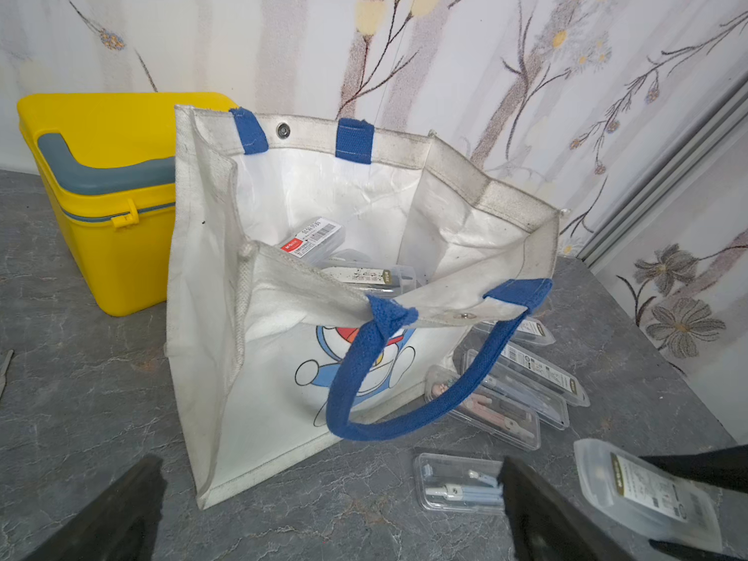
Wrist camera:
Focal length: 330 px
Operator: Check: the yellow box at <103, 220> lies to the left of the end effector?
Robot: yes
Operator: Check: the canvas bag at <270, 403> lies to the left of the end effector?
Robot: yes
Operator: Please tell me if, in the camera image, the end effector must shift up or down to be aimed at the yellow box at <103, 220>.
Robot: up
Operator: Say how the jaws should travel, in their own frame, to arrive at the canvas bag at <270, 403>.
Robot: left 4.7 cm, down 10.4 cm and forward 12.7 cm
